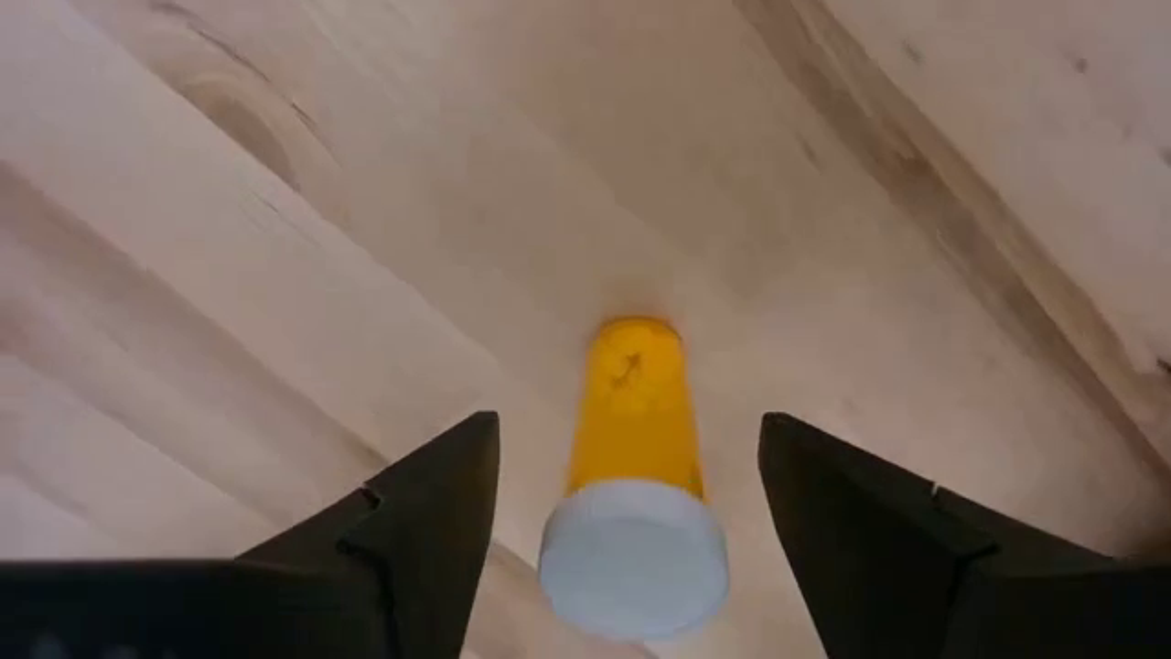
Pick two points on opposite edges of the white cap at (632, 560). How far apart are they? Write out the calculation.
Actual size ≈ 2.3 cm
Opposite edges: (540, 560), (725, 560)
Apparent size = 725 - 540 = 185 px
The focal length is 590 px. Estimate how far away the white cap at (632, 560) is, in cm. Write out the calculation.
Distance = focal length * actual size / apparent size = 590 * 2.3 / 185 = 7.3 cm
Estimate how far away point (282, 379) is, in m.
0.15
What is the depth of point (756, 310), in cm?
12.1
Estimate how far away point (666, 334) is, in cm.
12.2
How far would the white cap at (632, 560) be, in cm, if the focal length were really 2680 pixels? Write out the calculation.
Distance = focal length * actual size / apparent size = 2680 * 2.3 / 185 = 33.3 cm
